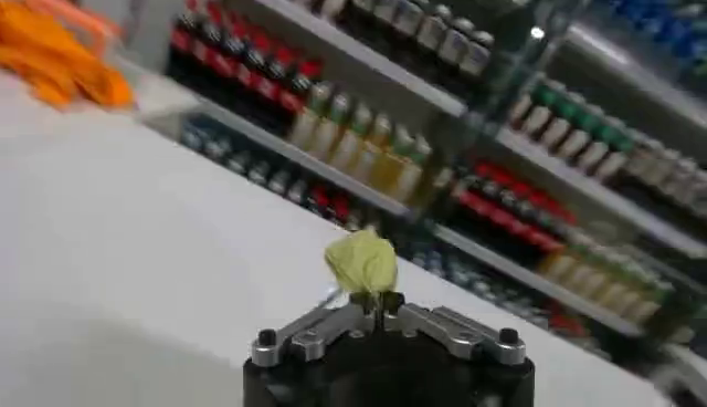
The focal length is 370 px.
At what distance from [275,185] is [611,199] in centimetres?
109.1

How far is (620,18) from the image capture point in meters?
1.06

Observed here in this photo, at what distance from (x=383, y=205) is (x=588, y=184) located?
2.147 ft

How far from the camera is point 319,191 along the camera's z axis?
4.152ft

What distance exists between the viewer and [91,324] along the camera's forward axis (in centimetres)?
28.5

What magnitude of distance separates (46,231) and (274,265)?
23.2 centimetres

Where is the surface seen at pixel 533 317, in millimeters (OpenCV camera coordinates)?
(658, 405, 1339)

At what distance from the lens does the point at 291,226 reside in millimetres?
572

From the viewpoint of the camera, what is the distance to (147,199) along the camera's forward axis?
450 mm

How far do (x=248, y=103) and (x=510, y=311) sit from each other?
1146 mm

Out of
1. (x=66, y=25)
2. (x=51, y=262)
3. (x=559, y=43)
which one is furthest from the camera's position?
(x=559, y=43)

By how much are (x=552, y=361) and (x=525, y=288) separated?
92.7 cm

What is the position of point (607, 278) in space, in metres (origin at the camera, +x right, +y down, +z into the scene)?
(0.887, 0.246, 1.271)

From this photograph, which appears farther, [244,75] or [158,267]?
[244,75]

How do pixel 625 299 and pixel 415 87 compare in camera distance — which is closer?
pixel 415 87

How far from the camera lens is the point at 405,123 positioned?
4.580 feet

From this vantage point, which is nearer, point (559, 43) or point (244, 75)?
point (559, 43)

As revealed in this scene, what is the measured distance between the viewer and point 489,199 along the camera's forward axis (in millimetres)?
1204

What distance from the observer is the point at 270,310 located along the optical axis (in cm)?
39.8

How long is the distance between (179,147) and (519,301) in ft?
4.29

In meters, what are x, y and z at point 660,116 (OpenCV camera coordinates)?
(1.113, -0.333, 1.318)

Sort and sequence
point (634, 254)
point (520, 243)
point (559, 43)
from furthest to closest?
point (634, 254), point (520, 243), point (559, 43)

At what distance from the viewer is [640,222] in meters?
1.20
